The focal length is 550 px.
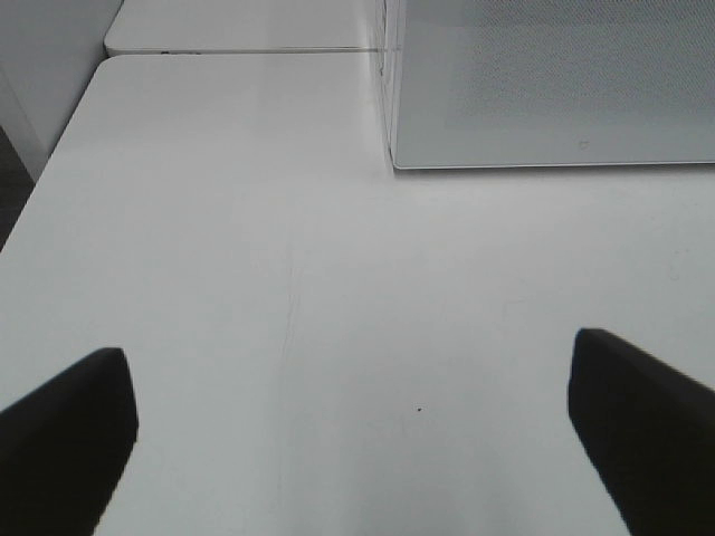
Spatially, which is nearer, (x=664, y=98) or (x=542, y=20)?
(x=542, y=20)

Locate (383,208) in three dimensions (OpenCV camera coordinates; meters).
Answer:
(0.026, -0.033, 0.513)

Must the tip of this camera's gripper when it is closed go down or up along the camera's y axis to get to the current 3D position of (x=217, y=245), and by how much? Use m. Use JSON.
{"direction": "up", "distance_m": 0.030}

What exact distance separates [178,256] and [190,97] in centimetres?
24.0

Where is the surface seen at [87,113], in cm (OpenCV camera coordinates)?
(-29.6, -14.4, 61.6)

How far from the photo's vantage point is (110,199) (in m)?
0.525

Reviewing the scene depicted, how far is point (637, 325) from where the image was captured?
427mm

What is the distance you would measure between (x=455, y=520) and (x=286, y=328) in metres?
0.178

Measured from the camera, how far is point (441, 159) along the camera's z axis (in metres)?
0.523

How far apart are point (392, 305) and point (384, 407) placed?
0.086 m

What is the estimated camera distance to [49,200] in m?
0.525

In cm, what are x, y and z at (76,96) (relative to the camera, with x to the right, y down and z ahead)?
(-31.7, -16.7, 63.3)

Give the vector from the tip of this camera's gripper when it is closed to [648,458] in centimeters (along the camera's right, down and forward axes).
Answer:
(5.0, 0.5, -2.6)

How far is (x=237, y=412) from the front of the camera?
383mm

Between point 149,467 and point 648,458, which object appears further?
point 149,467

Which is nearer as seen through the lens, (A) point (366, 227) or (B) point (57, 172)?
(A) point (366, 227)

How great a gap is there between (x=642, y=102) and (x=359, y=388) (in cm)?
34.6

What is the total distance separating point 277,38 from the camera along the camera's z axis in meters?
0.717

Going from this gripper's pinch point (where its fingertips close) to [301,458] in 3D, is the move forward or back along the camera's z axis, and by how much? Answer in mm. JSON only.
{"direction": "forward", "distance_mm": 241}

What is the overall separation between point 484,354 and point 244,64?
466 mm

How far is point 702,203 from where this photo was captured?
512mm

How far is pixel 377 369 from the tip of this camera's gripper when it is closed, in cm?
29.0

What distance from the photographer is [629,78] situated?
46.5 centimetres

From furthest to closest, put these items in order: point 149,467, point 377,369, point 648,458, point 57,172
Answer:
1. point 57,172
2. point 377,369
3. point 149,467
4. point 648,458

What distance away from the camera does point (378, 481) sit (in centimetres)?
35.2

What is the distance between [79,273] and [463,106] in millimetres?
355

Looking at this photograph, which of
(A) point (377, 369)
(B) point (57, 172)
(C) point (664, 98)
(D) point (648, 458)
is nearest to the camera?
(D) point (648, 458)
